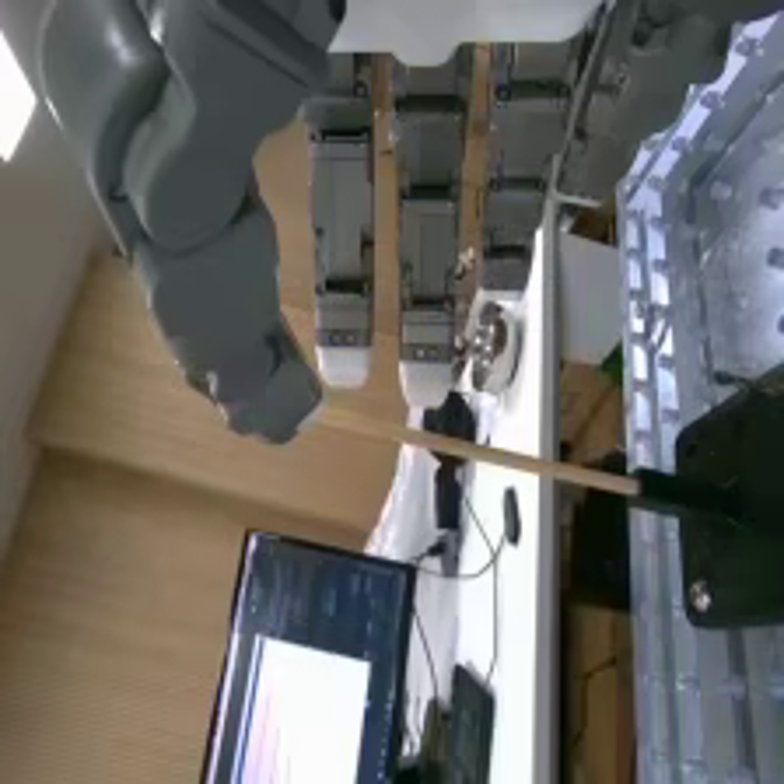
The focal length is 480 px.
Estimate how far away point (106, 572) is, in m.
2.44
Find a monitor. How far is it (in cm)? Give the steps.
Position in the image: (313, 670)
Edge pixels: (228, 657), (400, 688)
Apparent span = sqrt((400 - 228)^2 + (688 - 657)^2) = 175 px
True span ≈ 31.1 cm
Distance = focal length * true span / apparent span = 480 * 31.1 / 175 = 85.3 cm
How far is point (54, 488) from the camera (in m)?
2.52
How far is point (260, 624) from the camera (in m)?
0.86
